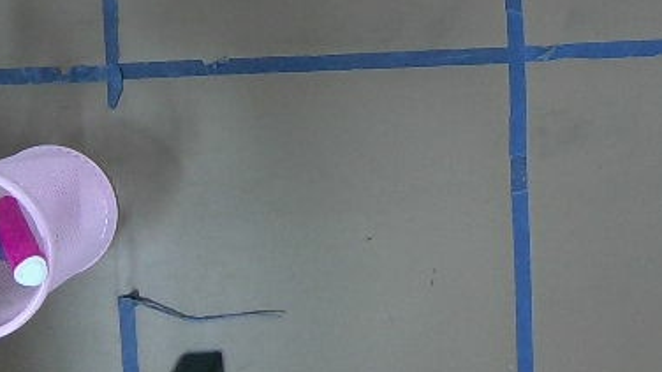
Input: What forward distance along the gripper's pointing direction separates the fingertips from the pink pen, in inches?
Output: Approximately 9.1 in.
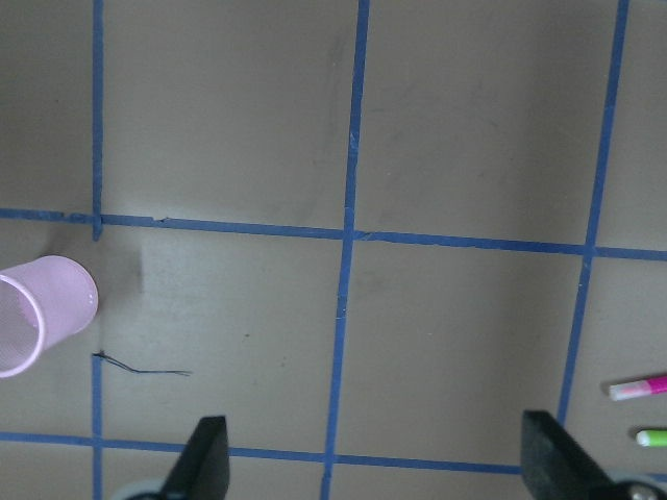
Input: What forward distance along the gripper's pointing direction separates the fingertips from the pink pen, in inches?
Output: Approximately 12.7 in.
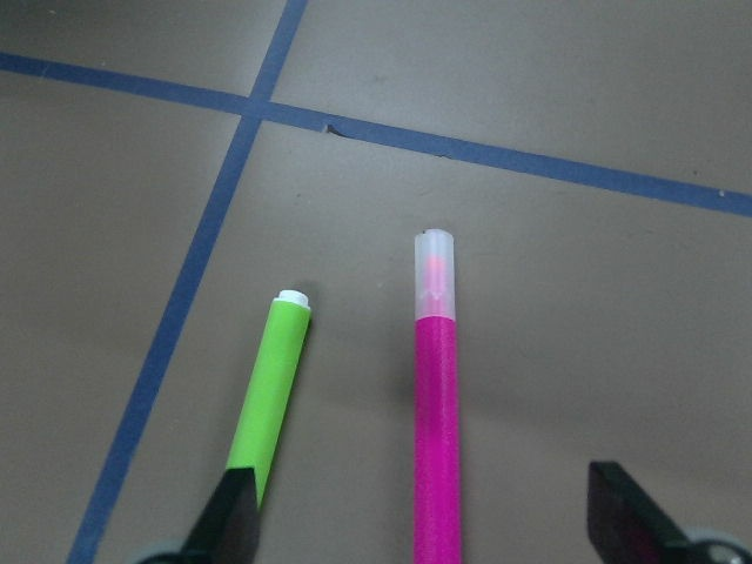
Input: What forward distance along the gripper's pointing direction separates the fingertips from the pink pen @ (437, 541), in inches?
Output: Approximately 0.6 in.
